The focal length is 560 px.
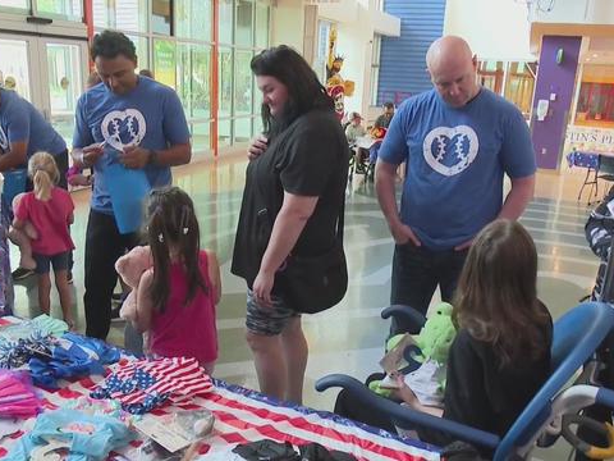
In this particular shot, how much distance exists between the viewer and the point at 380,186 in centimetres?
235

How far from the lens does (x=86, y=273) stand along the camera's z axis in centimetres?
269

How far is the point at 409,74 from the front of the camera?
17633 mm

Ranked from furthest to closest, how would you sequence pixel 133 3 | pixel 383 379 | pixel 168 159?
1. pixel 133 3
2. pixel 168 159
3. pixel 383 379

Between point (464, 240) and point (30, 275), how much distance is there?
3.21 meters

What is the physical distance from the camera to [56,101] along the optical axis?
23.6 feet

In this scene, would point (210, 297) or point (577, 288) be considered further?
point (577, 288)

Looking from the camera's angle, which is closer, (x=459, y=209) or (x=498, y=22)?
(x=459, y=209)

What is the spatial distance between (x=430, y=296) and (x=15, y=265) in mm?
3225

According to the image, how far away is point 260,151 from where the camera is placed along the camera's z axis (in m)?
1.94

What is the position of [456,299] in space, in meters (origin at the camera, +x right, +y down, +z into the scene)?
(0.40, 0.18, 1.48)

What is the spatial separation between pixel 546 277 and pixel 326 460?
402 cm

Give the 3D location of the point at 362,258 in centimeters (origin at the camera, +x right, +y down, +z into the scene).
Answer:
(49, 24, 496)

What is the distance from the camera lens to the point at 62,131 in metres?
7.45

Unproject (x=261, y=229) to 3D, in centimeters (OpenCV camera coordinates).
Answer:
(-15, 0, 191)

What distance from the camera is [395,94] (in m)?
17.4

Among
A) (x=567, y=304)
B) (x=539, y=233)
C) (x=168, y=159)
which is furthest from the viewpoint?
(x=539, y=233)

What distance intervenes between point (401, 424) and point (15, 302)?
117 inches

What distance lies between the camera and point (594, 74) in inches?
492

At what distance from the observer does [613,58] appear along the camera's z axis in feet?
38.2

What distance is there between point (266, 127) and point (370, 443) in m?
1.14

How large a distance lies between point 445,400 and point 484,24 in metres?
16.2

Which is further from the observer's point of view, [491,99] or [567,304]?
[567,304]
